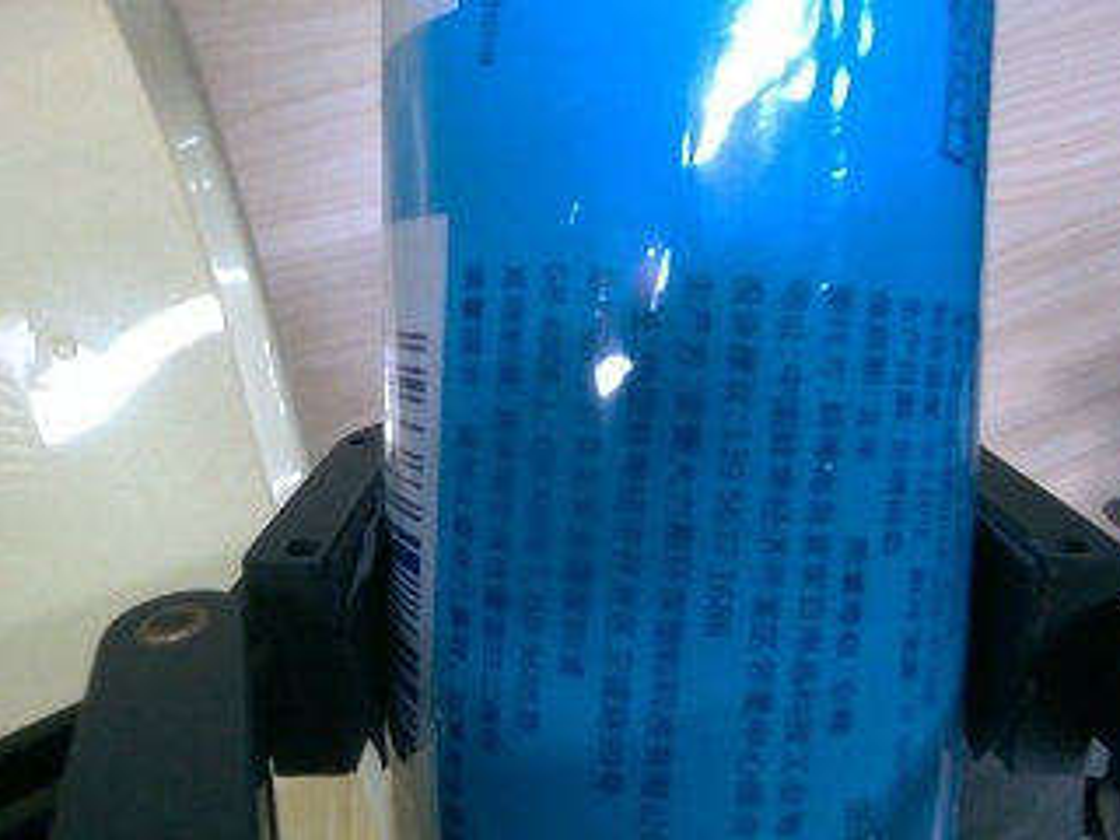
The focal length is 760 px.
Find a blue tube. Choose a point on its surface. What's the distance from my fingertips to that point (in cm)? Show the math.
Where the fingertips would meet: pixel (635, 470), depth: about 11.4 cm
Blue tube: pixel (687, 169), depth: about 5.8 cm
Forward = object depth - fingertip depth = 5.8 - 11.4 = -5.6 cm
Right of the fingertips: about -0.1 cm
Down from the fingertips: about -2.7 cm
Distance = sqrt(forward^2 + right^2 + down^2) = sqrt((-5.6)^2 + (-0.1)^2 + (-2.7)^2) = 6.2 cm
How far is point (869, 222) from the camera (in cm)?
6.0
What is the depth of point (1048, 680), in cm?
7.1
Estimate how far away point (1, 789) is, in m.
0.061
